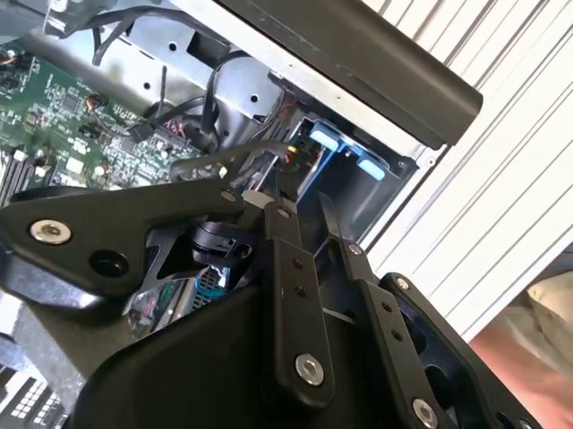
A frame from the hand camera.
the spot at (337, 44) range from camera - 7 inches
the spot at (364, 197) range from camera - 10 inches
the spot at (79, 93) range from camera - 12 inches
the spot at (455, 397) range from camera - 3 inches
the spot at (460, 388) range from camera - 3 inches
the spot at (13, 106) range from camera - 12 inches
